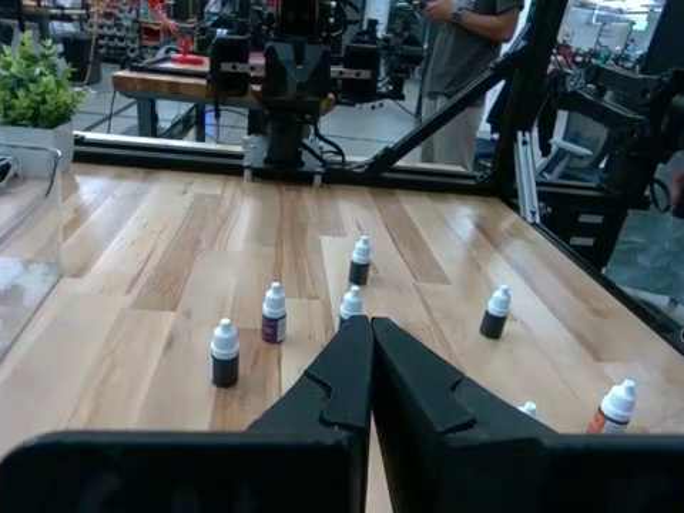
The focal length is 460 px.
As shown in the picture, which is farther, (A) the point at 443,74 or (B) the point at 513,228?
(A) the point at 443,74

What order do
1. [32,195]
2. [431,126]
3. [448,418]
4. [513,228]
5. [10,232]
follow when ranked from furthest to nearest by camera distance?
[431,126] → [513,228] → [32,195] → [10,232] → [448,418]

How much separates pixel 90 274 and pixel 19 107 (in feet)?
1.03

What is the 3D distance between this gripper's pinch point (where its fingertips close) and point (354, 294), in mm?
252

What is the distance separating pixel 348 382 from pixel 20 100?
0.68 m

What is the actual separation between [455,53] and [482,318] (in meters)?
1.58

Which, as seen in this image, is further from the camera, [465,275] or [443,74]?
[443,74]

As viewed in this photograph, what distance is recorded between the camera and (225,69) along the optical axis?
0.52 meters

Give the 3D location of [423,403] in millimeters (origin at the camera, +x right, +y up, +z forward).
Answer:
(12, -21, 66)

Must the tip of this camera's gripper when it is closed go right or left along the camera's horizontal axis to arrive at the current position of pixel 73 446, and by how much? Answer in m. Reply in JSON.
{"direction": "left", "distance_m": 0.029}

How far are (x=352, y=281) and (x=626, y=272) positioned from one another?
2.23 meters

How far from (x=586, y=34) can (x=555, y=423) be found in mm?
3569

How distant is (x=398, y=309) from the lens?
1.405ft

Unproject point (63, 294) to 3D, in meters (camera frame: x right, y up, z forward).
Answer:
(-0.237, -0.032, 0.386)

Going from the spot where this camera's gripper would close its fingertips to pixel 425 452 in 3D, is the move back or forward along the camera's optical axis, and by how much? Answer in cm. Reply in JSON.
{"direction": "back", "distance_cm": 4.4}

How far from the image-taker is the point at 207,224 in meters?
0.55

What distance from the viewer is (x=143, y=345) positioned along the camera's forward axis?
34.1 centimetres

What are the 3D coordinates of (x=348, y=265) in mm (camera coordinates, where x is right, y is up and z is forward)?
(7, -10, 495)

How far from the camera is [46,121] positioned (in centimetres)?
59.5

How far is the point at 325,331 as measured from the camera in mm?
385

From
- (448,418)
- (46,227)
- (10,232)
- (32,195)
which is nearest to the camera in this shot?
(448,418)

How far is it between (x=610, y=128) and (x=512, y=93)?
224 millimetres

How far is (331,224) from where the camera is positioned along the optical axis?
1.938 feet

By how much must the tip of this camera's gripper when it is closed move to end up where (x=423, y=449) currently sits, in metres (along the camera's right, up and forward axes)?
(0.004, -0.008, -0.043)

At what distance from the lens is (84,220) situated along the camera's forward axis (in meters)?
0.52

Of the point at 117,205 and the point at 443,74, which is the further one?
the point at 443,74

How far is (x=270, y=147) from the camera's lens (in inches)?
27.63
